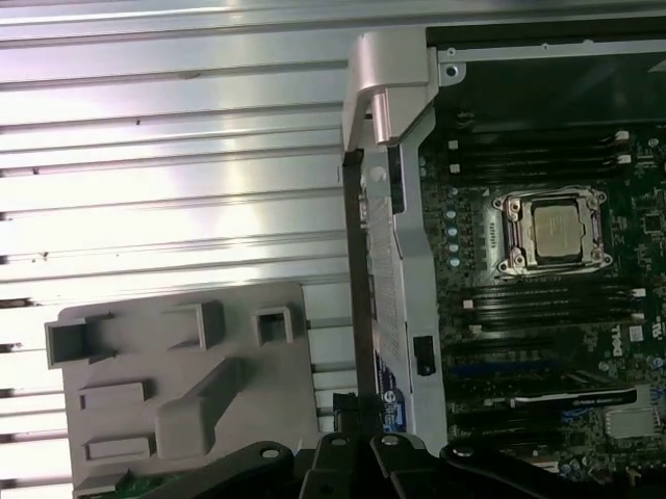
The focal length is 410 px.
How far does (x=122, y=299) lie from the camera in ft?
1.214

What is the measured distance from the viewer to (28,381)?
36.6cm

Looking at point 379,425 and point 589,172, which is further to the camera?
point 589,172

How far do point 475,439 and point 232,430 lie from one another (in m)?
0.210

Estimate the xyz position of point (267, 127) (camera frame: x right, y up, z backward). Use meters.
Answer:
(-0.058, 0.118, -0.378)

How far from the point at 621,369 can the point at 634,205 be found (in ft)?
0.480

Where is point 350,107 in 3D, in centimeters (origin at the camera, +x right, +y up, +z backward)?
(1.2, 9.4, -26.0)

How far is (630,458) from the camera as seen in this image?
14.03 inches

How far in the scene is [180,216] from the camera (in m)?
0.374

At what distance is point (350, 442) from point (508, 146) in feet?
1.070

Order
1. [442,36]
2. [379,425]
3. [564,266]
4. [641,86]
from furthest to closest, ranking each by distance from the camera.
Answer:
[564,266] → [641,86] → [442,36] → [379,425]

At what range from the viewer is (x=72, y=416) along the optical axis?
0.356 m

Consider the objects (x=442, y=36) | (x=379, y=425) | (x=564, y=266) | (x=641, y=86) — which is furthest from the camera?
(x=564, y=266)

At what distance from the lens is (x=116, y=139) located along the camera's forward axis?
14.79 inches

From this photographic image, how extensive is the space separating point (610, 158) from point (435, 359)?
0.280 m

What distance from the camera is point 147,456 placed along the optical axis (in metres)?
0.347

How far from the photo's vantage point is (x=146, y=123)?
1.236 feet

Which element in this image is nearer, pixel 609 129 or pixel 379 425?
pixel 379 425

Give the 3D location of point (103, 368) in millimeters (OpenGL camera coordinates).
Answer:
(-200, -99, -359)

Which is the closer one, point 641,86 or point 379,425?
point 379,425

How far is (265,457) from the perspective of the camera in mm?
106

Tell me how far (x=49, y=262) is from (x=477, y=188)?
0.390 metres

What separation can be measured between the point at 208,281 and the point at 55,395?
0.171 meters
